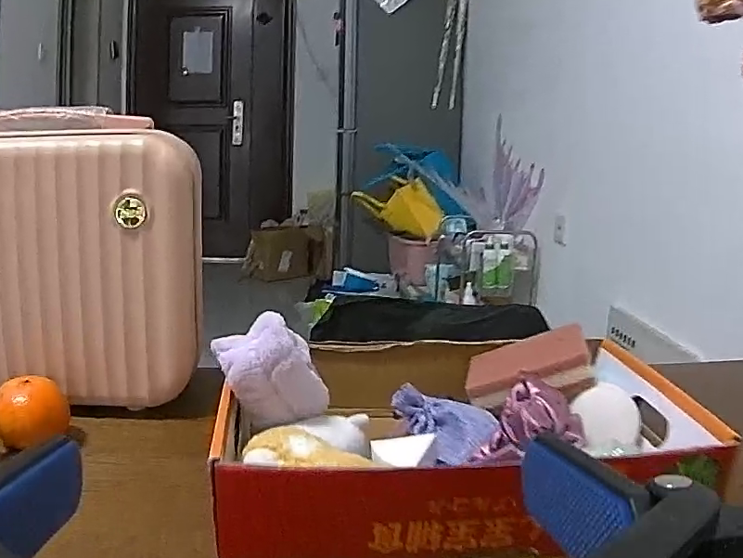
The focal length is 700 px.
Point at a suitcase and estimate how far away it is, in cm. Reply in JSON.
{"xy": [11, 251], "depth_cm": 53.4}
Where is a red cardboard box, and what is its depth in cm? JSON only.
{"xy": [274, 515], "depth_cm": 36.4}
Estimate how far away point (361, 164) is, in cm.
311.7
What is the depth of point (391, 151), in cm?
283.7
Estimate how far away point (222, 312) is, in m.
3.711
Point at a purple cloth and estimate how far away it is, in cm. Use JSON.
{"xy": [459, 427], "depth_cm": 48.2}
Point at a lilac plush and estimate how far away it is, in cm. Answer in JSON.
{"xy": [274, 381], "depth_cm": 44.2}
